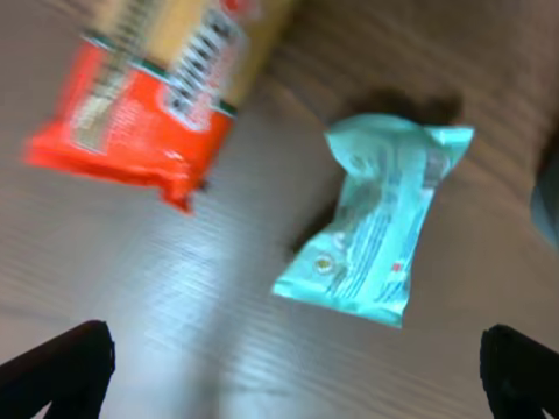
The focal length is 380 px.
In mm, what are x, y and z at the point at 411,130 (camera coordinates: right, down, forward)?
(72, -43, 203)

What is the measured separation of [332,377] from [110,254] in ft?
0.58

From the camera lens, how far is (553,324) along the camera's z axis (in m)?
0.26

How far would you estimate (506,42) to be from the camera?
218 millimetres

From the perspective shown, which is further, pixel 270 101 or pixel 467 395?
pixel 467 395

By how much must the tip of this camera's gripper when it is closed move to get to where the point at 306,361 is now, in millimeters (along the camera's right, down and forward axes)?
(16, 74, 172)

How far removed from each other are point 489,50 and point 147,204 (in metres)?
0.23

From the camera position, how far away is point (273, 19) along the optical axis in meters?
0.19

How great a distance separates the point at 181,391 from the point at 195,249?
0.356 feet

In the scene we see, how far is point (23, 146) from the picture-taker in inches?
9.01

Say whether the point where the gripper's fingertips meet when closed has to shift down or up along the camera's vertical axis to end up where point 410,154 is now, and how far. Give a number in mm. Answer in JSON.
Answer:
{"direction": "up", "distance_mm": 63}

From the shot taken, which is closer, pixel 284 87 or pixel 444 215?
pixel 284 87

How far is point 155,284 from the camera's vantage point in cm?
25.1

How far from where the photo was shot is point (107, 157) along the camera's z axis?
202mm

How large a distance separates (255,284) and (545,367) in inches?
7.75

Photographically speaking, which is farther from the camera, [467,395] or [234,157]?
[467,395]

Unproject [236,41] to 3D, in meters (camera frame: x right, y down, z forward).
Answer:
(-0.021, -0.083, 0.186)

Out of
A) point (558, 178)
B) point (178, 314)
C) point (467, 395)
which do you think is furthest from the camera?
point (467, 395)

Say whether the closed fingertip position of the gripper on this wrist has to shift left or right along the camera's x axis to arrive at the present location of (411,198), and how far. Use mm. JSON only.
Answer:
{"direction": "right", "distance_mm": 65}

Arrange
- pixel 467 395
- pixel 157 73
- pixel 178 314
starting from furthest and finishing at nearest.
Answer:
pixel 467 395
pixel 178 314
pixel 157 73

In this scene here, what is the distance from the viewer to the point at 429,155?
7.76 inches

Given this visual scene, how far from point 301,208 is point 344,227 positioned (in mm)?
41

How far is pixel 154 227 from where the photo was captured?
242 mm

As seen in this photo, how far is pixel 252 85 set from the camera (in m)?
0.22

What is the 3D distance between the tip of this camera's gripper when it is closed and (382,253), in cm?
11.8

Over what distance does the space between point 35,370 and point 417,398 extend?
10.93 inches

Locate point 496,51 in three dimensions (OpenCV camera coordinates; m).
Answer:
(0.130, -0.094, 0.219)
